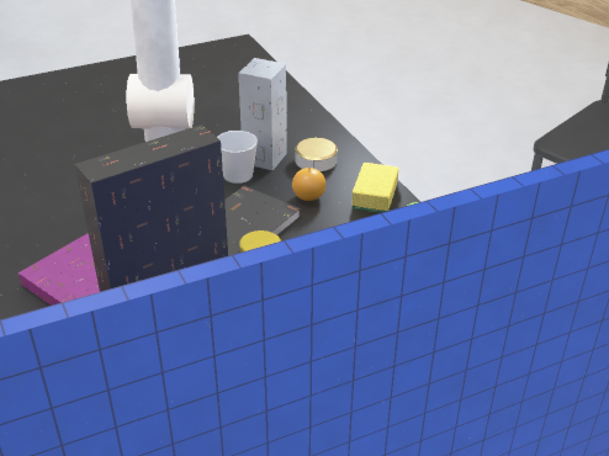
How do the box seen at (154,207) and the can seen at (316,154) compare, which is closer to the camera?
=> the box
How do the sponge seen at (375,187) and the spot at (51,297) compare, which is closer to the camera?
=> the spot at (51,297)
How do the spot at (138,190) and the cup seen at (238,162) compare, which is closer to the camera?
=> the spot at (138,190)
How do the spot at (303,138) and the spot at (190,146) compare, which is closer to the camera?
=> the spot at (190,146)
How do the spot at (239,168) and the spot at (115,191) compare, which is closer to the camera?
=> the spot at (115,191)
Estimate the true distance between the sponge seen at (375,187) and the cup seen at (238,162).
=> 0.27 metres
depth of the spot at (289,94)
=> 1.96 metres
